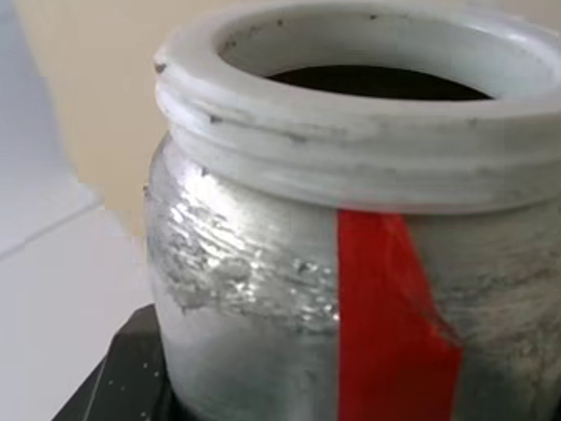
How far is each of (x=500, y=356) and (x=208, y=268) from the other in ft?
0.088

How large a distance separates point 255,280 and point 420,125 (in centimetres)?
1.9

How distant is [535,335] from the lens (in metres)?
0.057

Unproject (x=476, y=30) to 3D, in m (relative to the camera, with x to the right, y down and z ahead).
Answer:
(0.020, -0.018, 0.069)

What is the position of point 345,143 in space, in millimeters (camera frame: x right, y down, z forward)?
(5, -5, 52)

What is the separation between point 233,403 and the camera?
0.199 ft

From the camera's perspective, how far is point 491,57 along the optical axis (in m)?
0.069

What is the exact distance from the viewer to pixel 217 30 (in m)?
0.066

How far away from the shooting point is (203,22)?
6.8cm

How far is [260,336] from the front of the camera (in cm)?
5.7

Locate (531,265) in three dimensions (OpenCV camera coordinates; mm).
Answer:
(22, 5, 56)

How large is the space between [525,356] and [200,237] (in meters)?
0.031

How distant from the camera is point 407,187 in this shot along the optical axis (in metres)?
0.053

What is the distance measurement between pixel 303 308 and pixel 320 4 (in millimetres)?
33

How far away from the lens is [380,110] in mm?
52

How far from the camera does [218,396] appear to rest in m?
0.062
